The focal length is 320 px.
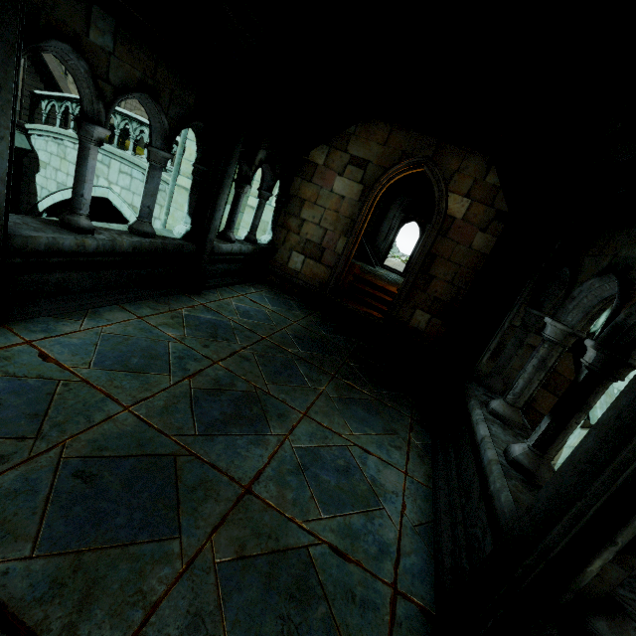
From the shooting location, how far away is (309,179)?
828 cm

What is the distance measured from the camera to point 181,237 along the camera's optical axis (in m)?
5.62

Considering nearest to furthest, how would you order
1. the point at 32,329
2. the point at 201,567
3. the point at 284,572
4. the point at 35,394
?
the point at 201,567, the point at 284,572, the point at 35,394, the point at 32,329

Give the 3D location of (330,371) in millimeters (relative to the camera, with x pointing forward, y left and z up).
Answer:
(5355, -209, -895)

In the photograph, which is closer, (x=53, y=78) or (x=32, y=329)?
(x=32, y=329)

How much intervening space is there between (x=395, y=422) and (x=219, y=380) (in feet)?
8.42

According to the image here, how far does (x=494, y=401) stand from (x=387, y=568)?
7.25ft

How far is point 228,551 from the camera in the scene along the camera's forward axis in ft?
7.28

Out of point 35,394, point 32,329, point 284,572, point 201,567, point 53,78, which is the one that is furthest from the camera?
point 53,78

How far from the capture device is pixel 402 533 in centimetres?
293

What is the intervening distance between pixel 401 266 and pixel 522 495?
21.6 metres

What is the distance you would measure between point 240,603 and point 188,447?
1.28m

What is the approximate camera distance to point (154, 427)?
2.92 meters

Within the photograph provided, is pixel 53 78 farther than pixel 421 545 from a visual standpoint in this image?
Yes

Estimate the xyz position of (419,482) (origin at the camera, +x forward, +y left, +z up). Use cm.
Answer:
(366, -117, -189)

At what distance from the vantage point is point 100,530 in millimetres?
2041

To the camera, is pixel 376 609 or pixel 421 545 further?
pixel 421 545

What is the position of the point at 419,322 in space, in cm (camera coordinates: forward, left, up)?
(806, -258, -11)

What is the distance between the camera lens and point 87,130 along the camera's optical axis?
11.7 feet

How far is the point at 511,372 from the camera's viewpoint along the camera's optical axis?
4.46 metres

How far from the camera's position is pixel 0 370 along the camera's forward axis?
9.35 ft

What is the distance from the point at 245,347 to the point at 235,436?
1941mm

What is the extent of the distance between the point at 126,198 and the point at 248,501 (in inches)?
445
